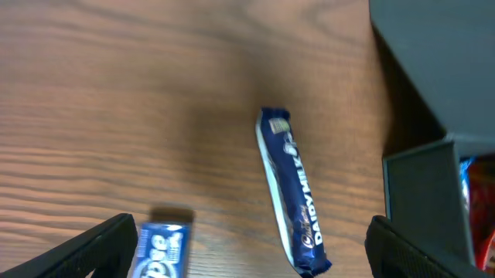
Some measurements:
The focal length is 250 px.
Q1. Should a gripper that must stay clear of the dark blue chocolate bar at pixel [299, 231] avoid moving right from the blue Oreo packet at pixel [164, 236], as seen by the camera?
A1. yes

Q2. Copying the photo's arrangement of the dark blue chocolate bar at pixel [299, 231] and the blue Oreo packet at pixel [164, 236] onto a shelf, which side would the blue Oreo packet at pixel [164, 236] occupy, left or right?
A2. left

